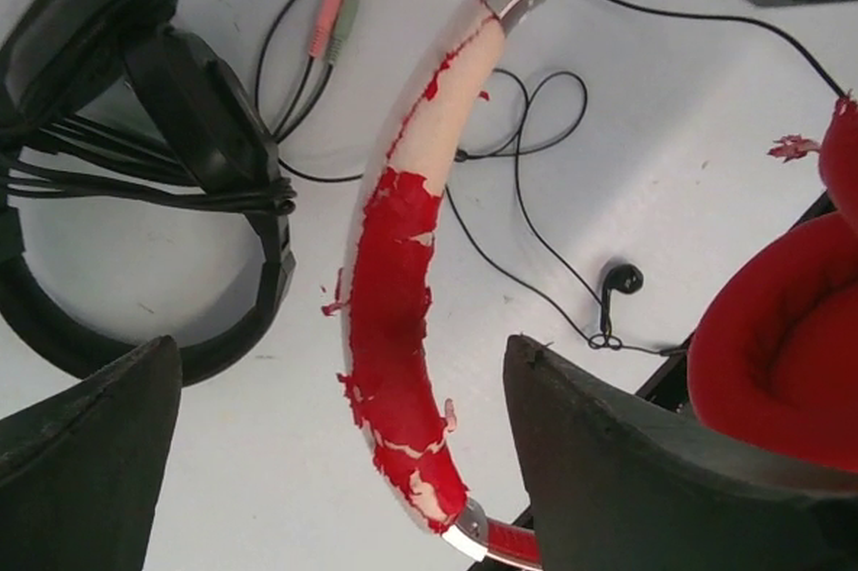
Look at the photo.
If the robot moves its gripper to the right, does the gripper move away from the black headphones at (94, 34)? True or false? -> True
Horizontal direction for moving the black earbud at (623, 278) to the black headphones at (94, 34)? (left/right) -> left
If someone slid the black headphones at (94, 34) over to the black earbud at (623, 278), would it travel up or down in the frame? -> down
